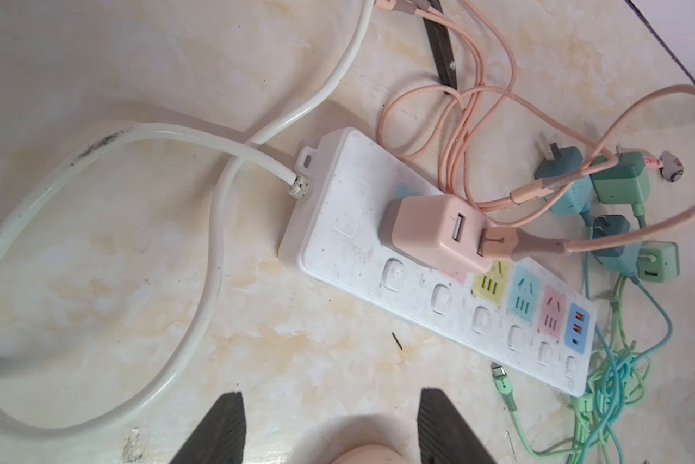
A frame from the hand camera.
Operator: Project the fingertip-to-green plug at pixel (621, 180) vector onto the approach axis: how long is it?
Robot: Approximately 28.0 cm
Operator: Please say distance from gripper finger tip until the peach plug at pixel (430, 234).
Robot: Approximately 9.6 cm
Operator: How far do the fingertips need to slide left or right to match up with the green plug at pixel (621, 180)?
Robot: 29.9 cm to the right
